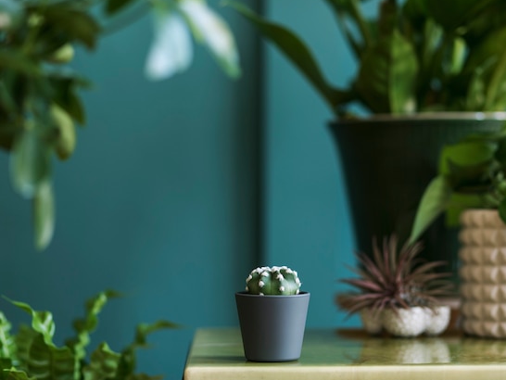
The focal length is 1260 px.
Given the succulent seen at column 394, row 280 and the grey cactus pot seen at column 272, row 325, the farther one from the lens is the succulent.
The physical width of the grey cactus pot seen at column 272, row 325 comes out to 6 cm.
The physical length of the succulent seen at column 394, row 280 comes to roughly 11 cm.
Relative to the camera, the blurred plant leaf seen at column 293, row 53 sits at a depth of 142 cm.
